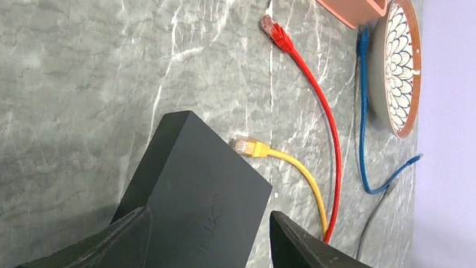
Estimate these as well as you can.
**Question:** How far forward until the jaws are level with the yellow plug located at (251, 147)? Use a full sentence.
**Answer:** To be level with the yellow plug located at (251, 147), the gripper must still advance 94 millimetres.

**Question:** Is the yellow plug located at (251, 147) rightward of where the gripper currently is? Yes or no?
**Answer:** yes

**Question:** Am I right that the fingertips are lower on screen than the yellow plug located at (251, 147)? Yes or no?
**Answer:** Yes.

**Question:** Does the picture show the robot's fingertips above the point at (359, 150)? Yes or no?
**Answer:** No.

